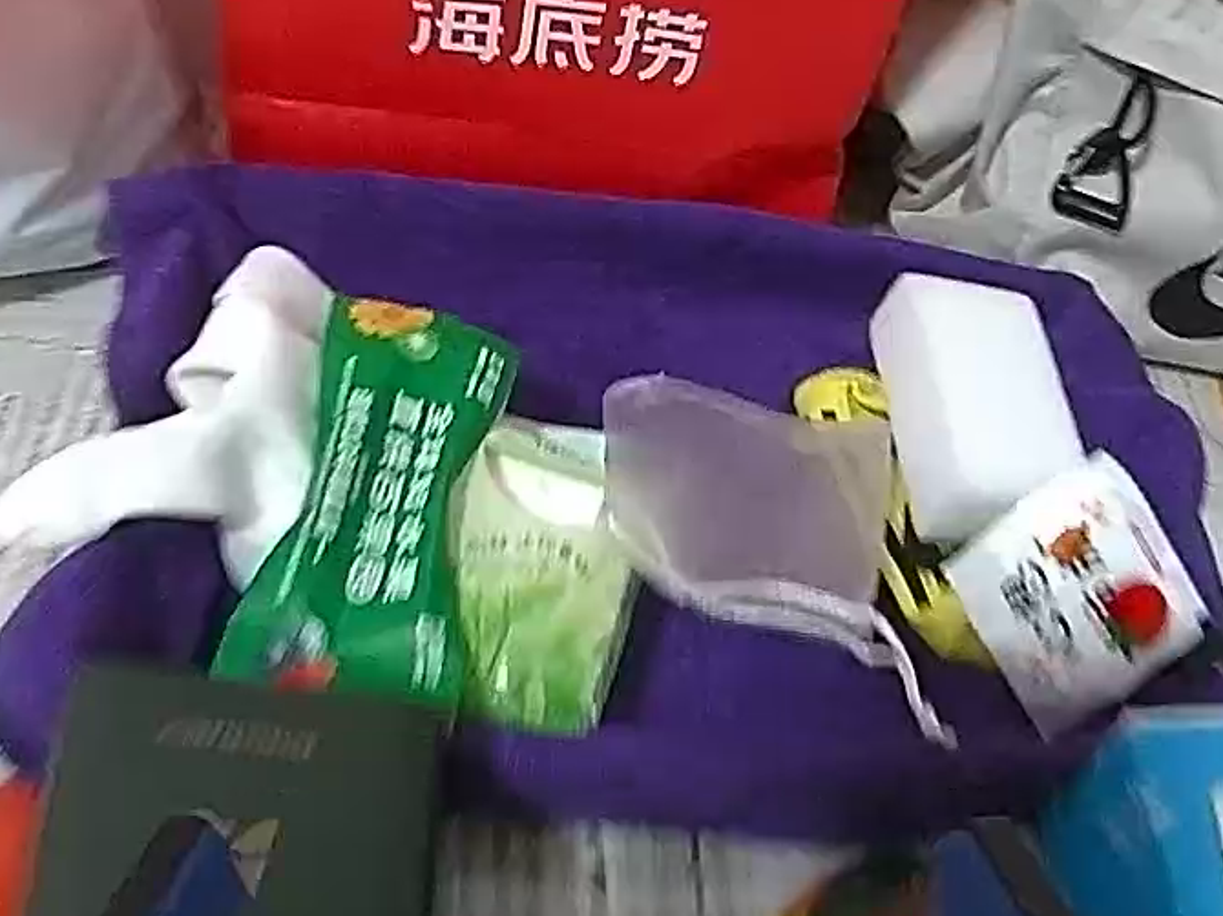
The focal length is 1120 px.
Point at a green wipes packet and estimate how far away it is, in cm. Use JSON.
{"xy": [539, 568], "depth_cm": 26.9}
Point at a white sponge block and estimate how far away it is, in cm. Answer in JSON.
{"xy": [986, 429], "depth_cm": 30.5}
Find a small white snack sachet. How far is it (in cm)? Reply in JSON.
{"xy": [1077, 593], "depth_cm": 29.6}
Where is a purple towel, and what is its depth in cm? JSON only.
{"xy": [672, 750], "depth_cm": 25.3}
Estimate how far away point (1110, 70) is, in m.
0.362
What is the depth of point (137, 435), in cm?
25.4
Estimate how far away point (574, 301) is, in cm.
38.1
